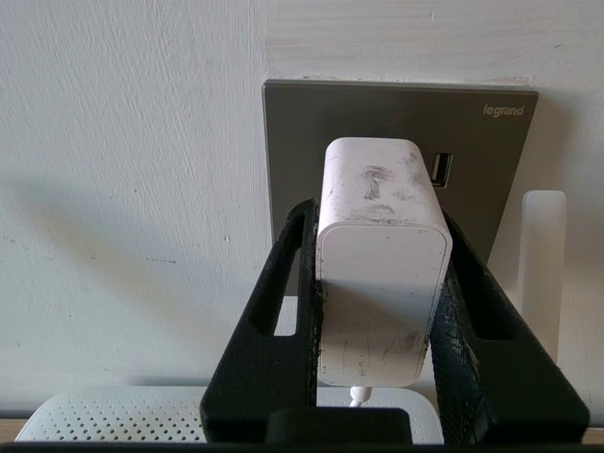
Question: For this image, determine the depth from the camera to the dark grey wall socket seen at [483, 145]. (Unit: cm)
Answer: Close to 13.8 centimeters.

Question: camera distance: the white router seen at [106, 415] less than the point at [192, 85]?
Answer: no

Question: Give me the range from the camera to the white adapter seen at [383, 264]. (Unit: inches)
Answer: Maybe 3.7 inches.

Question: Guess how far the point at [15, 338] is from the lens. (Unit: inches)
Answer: Looks like 8.7 inches.

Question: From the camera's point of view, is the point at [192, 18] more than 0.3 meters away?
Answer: no

